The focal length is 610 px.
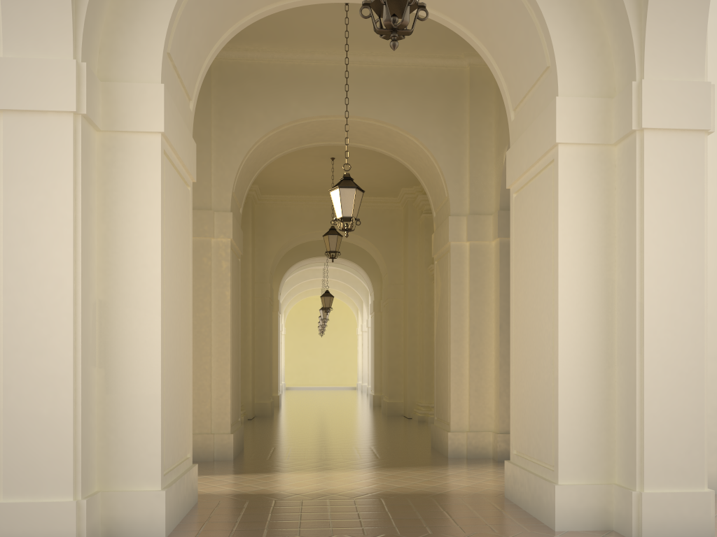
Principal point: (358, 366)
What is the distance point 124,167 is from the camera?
5386mm

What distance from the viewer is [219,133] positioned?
9883 millimetres

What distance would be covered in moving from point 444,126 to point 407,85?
0.91 meters

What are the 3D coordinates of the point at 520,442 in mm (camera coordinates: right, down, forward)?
(1773, 833, 6708)

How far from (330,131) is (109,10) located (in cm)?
570

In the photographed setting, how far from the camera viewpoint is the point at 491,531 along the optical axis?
562 centimetres

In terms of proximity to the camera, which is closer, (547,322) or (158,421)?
(158,421)

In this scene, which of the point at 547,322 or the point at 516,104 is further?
the point at 516,104

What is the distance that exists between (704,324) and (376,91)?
269 inches

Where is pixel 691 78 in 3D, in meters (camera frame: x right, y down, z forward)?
(2.90, -2.51, 5.34)

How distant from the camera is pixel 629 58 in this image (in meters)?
5.44

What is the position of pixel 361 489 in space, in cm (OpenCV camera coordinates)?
(4, 151, 754)

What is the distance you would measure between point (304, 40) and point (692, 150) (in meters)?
6.49

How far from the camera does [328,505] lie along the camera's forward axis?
6.67 m

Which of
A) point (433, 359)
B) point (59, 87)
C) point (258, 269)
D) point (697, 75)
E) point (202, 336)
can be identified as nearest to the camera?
point (59, 87)

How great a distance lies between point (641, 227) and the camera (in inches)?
211

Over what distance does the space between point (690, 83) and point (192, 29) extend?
182 inches

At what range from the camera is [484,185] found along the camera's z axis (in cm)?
1010

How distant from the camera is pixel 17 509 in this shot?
4905 mm

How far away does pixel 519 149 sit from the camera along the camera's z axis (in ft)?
21.8

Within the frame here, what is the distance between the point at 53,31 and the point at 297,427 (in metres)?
11.0

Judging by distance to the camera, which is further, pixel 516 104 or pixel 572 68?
pixel 516 104

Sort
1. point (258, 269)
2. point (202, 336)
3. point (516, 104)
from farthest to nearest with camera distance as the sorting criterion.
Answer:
point (258, 269)
point (202, 336)
point (516, 104)
